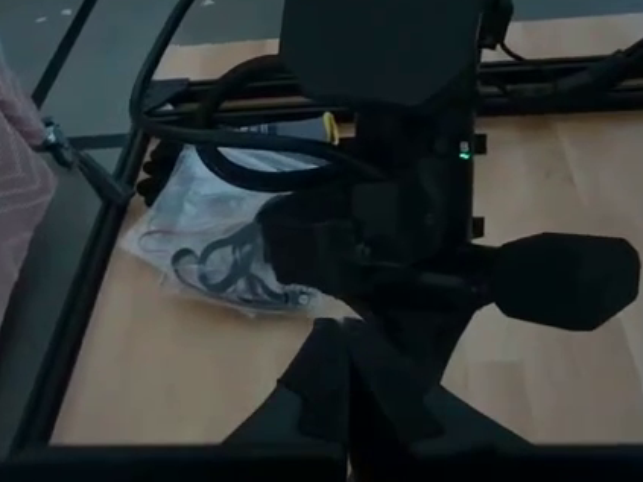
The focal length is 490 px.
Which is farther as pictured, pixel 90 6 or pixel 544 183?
pixel 90 6

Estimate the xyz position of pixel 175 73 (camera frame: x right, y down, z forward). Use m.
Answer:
(-0.201, -0.230, 0.673)

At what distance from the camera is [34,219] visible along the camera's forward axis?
120.4 cm

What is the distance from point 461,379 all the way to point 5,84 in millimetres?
1214

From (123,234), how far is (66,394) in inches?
6.74

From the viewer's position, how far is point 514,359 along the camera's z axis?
401 mm

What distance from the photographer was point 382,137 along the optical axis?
215 mm

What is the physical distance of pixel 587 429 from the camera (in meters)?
0.365

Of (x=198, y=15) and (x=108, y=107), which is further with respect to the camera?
(x=198, y=15)

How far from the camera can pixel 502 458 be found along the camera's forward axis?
0.041 m

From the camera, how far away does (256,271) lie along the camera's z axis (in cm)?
43.7

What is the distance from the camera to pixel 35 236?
1374 millimetres

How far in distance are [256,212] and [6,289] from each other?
982 mm

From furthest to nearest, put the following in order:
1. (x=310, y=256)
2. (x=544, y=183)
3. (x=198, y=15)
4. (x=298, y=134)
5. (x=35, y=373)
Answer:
(x=198, y=15) > (x=298, y=134) > (x=544, y=183) > (x=35, y=373) > (x=310, y=256)

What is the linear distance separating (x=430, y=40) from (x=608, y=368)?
347 millimetres

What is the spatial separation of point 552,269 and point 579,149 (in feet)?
1.353

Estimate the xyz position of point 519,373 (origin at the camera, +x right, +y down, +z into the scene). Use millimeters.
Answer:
(157, 106, 394)

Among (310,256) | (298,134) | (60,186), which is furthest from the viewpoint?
(60,186)

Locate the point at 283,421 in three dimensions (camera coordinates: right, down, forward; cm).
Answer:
(-0.5, 2.3, 6.2)

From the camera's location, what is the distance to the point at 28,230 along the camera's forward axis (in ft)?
3.903

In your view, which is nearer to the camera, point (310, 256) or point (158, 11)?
point (310, 256)

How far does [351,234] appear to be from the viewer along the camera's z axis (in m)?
0.183

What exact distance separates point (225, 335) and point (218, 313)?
0.024 metres
